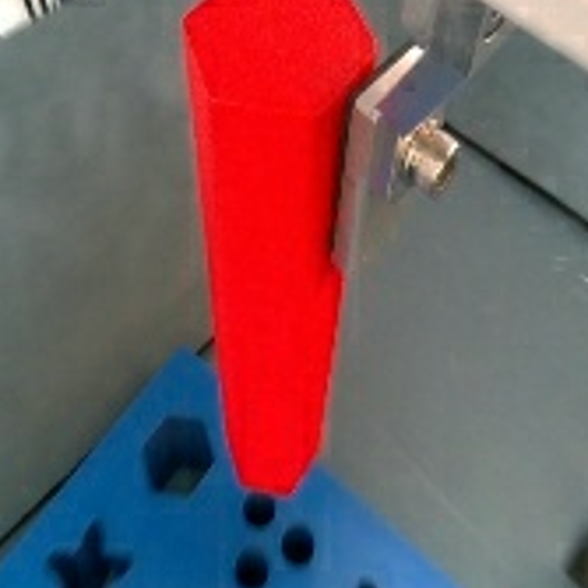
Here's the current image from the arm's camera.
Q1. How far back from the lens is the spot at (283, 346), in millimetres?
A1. Approximately 164 millimetres.

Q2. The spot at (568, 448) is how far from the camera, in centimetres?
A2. Approximately 38.6 centimetres.

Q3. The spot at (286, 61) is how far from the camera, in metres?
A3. Approximately 0.117 metres.

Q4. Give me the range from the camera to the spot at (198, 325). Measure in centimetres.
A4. Approximately 41.4 centimetres.

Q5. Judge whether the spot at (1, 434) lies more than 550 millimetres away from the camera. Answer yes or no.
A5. No.

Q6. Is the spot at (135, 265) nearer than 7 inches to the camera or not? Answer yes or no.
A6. No.

